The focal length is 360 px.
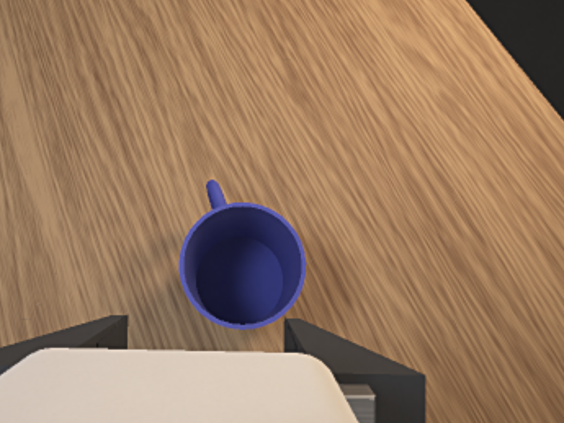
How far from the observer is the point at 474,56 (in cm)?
46.4

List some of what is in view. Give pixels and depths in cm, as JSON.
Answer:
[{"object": "mug", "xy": [241, 263], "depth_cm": 34.6}]

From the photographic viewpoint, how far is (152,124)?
0.380 meters

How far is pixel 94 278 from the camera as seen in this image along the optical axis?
32.5 cm

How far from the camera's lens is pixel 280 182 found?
1.249ft

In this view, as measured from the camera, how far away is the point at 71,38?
1.306ft

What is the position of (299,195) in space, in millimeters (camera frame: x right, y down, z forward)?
(14, -18, 379)

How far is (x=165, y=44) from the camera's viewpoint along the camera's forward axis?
0.413 meters

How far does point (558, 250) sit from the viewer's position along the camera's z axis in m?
0.400

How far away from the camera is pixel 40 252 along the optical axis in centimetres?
32.4
